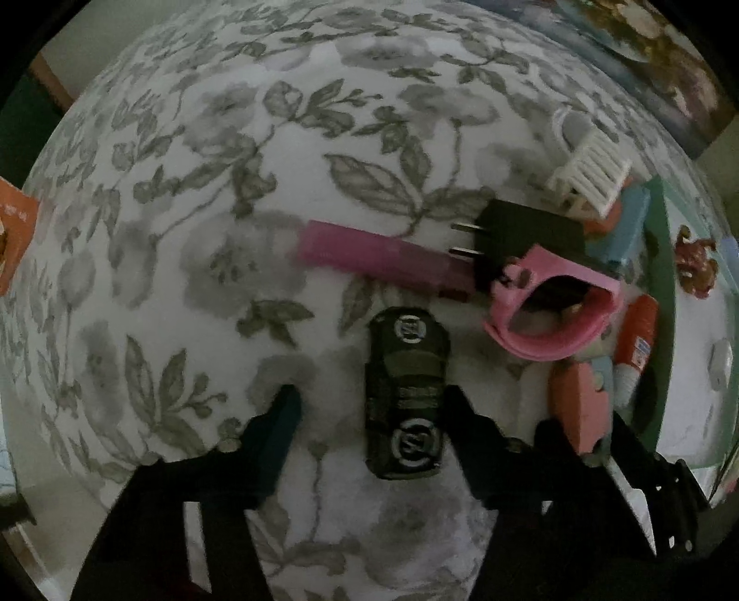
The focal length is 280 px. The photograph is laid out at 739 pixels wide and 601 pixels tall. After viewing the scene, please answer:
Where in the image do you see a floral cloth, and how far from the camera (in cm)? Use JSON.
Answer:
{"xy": [221, 193], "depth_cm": 13.1}

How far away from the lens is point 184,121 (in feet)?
0.45

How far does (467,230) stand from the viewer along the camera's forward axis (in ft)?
0.42

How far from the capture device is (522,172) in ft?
0.45

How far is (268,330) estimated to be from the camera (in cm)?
12.3

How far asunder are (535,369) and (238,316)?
147 mm

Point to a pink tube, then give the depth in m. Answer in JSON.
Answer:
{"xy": [370, 254], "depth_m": 0.120}

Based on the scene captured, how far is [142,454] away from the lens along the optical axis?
0.11 m

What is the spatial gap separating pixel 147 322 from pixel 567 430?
0.23 meters

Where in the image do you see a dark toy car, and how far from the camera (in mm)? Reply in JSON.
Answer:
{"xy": [407, 393], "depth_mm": 99}

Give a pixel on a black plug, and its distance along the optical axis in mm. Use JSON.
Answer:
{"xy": [530, 230], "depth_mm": 104}

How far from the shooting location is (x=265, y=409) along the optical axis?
11.8 cm

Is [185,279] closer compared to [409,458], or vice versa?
[409,458]

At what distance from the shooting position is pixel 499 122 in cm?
14.2

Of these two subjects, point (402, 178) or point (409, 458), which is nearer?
point (409, 458)

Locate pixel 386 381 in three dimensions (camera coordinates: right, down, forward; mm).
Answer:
(7, 23, 102)

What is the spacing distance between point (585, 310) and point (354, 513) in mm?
142

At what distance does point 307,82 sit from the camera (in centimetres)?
14.3

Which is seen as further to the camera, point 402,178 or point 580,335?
point 402,178

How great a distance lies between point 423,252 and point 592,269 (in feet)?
0.24

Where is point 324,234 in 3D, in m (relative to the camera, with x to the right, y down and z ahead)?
(-0.019, -0.037, 0.121)
